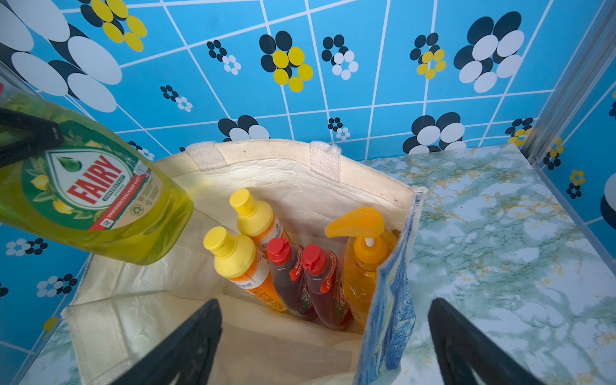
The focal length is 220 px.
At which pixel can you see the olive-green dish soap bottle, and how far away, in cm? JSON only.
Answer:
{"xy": [93, 200], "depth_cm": 17.3}

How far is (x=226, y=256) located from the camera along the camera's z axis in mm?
265

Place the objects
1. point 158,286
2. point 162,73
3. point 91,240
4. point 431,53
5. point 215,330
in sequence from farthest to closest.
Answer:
1. point 162,73
2. point 431,53
3. point 158,286
4. point 91,240
5. point 215,330

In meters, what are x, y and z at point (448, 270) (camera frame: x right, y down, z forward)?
(0.241, 0.144, 0.405)

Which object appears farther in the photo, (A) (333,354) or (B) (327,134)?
(B) (327,134)

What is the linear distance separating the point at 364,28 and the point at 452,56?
188 mm

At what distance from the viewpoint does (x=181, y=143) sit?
62.2 cm

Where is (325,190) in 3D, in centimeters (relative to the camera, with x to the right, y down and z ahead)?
(0.7, 0.2, 26.2)

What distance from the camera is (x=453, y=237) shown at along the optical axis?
1.451ft

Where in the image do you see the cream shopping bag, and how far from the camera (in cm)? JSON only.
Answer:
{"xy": [266, 166], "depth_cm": 27.5}

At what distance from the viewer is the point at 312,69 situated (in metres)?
0.465

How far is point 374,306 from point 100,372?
0.244 meters

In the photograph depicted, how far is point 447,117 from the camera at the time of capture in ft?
1.735

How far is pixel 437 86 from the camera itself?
47.9 cm

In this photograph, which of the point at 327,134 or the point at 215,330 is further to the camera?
the point at 327,134

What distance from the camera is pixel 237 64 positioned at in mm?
463

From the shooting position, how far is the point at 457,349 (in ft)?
0.248

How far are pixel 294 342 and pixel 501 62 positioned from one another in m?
0.628

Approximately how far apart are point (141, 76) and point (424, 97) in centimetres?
65.1

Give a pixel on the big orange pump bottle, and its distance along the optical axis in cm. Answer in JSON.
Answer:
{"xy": [363, 253], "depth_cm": 22.3}
